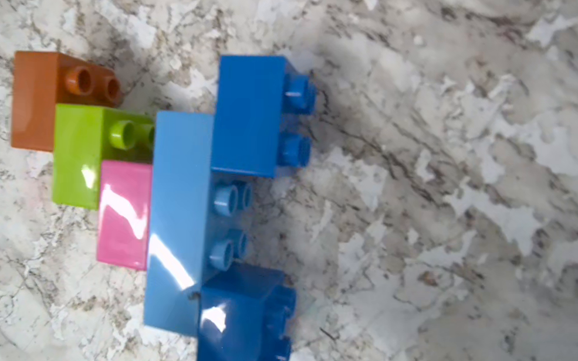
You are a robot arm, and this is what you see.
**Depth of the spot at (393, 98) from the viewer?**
Looks like 13.4 centimetres.

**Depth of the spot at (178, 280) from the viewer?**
Looks like 11.7 centimetres.

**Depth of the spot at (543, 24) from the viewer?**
Looks like 12.5 centimetres.

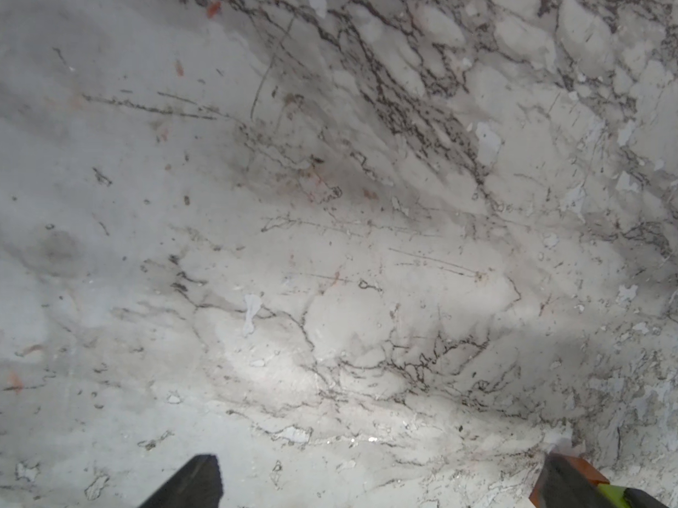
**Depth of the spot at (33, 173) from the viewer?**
Looks like 12.8 centimetres.

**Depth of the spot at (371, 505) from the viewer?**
Looks like 18.5 centimetres.

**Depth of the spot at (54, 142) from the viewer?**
Looks like 12.7 centimetres.

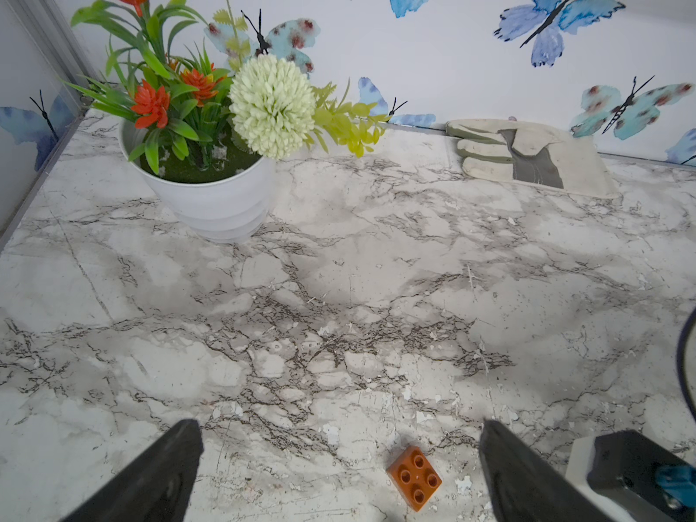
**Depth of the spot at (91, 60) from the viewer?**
Looks like 40.9 centimetres.

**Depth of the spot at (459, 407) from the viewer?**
Looks like 29.1 centimetres.

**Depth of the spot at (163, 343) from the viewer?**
Looks like 27.3 centimetres.

